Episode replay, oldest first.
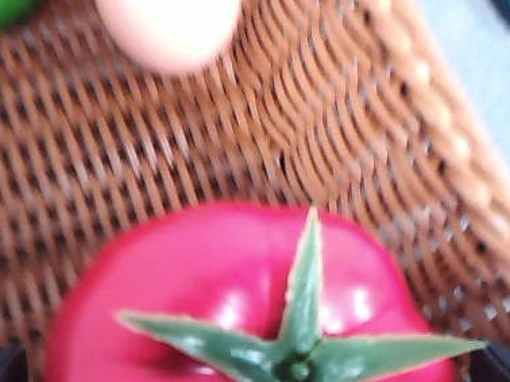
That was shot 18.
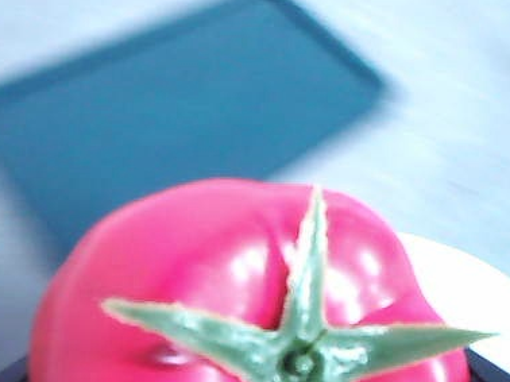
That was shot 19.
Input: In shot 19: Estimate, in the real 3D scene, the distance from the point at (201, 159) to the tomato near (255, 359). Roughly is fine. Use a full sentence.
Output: From the point at (201, 159) to the tomato near (255, 359) it is 30 centimetres.
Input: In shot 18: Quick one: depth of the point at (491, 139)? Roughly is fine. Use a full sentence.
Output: From where the picture was taken, the point at (491, 139) is about 21 centimetres away.
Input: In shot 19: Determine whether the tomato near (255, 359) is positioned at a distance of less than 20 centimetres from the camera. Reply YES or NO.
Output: YES
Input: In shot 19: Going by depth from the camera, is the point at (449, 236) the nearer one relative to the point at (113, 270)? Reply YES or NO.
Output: NO
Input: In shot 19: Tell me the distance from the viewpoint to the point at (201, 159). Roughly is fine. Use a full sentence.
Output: Along the camera's viewing axis, the point at (201, 159) is 39 centimetres out.
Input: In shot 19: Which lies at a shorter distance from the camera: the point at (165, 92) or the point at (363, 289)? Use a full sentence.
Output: The point at (165, 92) and the point at (363, 289) differ in depth, and the closer of them is the point at (363, 289).
